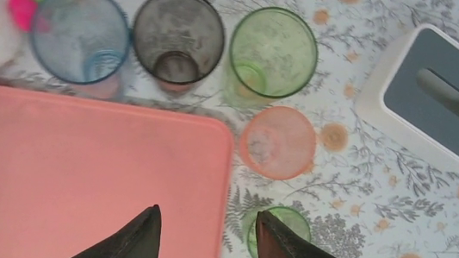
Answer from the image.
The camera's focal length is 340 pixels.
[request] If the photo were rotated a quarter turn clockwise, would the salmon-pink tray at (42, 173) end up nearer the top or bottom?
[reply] Top
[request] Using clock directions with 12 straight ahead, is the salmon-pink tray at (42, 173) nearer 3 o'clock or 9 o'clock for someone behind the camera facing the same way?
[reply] 9 o'clock
